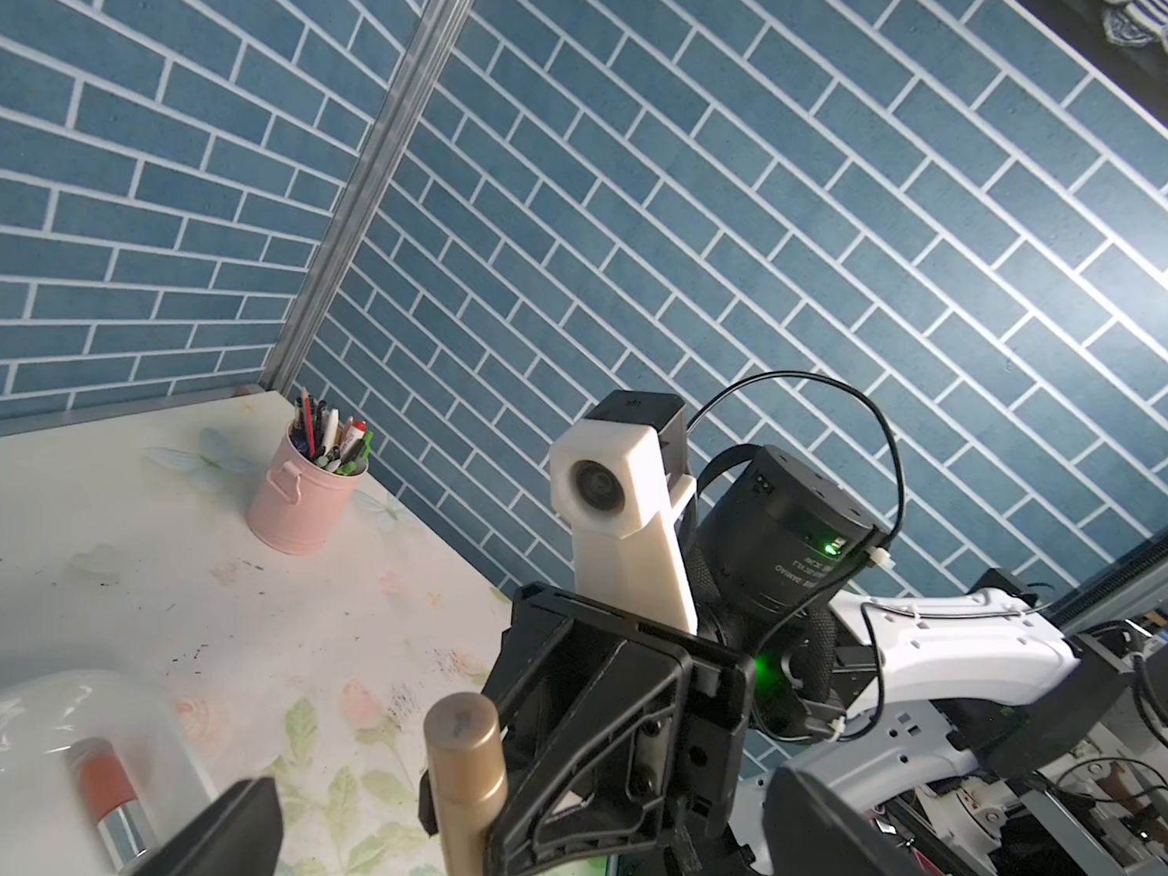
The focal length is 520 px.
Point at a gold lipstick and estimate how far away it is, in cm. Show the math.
Location: (466, 794)
Edge pixels: (434, 812), (504, 802)
Apparent size = √((504 - 434)² + (812 - 802)²) = 71 px
Real size ≈ 1.8 cm
Distance from the camera = focal length × real size / apparent size = 520 × 1.8 / 71 = 13.2 cm
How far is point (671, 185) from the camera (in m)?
0.631
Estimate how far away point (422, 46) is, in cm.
64.9
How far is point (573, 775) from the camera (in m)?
0.155
